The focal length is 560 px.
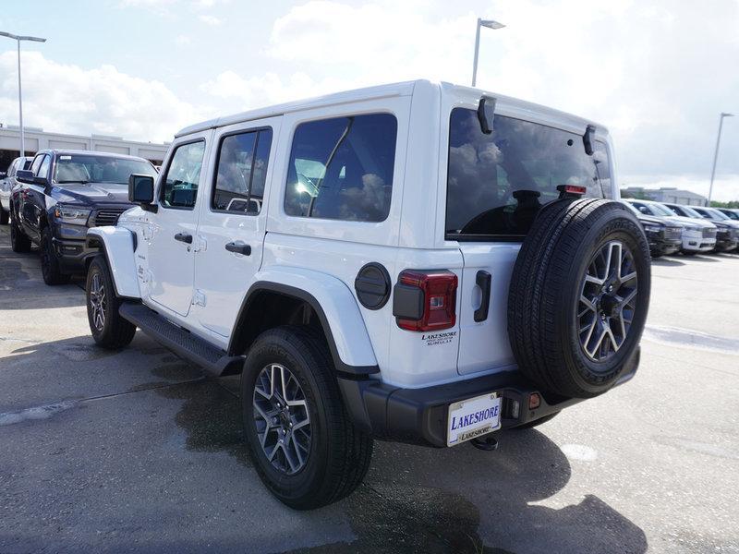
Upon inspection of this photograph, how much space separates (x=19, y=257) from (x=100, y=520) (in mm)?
9620

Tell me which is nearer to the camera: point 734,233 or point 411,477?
point 411,477

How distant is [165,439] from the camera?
357 cm

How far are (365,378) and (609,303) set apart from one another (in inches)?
47.5

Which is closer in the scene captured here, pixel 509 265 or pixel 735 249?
pixel 509 265

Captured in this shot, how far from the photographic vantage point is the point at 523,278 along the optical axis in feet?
8.15

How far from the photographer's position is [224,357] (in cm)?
336

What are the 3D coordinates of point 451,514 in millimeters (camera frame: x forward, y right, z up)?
(2887, 418, -1216)

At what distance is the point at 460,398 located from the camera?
2.39 m

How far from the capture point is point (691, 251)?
60.1 feet

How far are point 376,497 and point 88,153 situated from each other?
319 inches

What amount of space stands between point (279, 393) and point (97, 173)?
722 cm

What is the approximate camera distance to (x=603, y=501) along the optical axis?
308 cm

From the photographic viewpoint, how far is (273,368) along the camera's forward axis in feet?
9.62

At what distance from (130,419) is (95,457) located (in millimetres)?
542

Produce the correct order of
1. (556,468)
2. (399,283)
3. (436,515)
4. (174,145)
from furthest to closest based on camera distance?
1. (174,145)
2. (556,468)
3. (436,515)
4. (399,283)

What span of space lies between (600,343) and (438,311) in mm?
884

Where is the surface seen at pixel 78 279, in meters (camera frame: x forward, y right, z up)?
(8.93, -4.61, -0.04)

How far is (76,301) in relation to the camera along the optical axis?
7.36 m

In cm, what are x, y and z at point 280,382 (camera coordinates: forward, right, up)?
(293, -46, -55)

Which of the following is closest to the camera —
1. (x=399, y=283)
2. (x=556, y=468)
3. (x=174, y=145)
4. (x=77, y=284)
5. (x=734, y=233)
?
(x=399, y=283)

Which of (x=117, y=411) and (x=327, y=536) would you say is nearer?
(x=327, y=536)

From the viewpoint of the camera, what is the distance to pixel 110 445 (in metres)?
3.45
